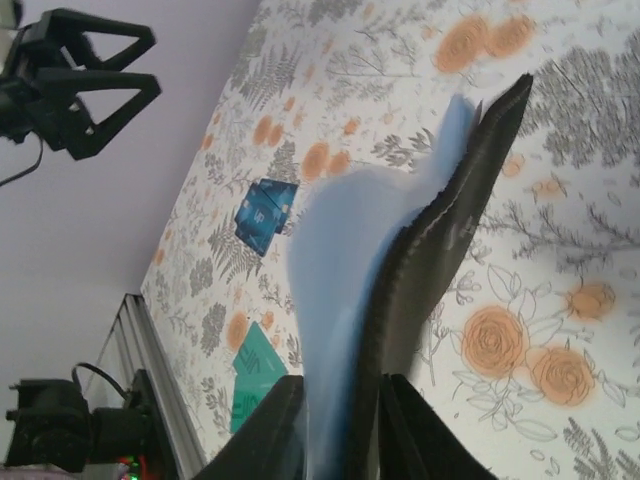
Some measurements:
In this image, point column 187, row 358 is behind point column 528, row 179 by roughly 28.8cm.
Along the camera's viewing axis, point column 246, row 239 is 49.5cm out.
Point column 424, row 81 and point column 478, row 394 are 23.8cm apart.
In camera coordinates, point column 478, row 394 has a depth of 23.5cm.
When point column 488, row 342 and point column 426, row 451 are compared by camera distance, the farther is point column 488, row 342.
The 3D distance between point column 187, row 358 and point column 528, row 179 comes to 44.4cm.
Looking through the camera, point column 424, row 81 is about 34.0cm away.
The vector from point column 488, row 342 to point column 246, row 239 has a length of 31.8cm.
